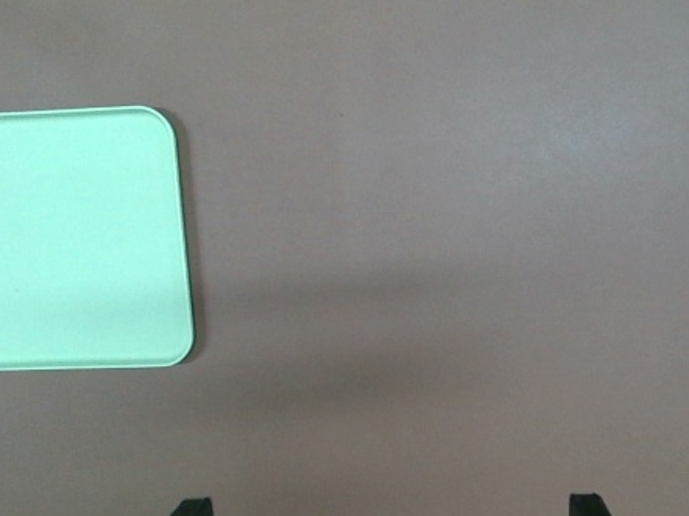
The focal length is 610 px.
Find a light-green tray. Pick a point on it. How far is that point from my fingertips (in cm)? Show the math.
Where the fingertips would meet: at (392, 504), depth ≈ 16.4 cm
Light-green tray: at (60, 247), depth ≈ 62.3 cm
Ahead = object depth - fingertip depth = 62.3 - 16.4 = 45.9 cm
Right of the fingertips ≈ -37.7 cm
Down from the fingertips ≈ -9.9 cm
Distance = √(ahead² + right² + down²) = √(45.9² + (-37.7)² + (-9.9)²) = 60.2 cm
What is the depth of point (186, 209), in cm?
61.3
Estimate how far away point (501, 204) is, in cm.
59.5
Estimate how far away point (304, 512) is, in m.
0.655
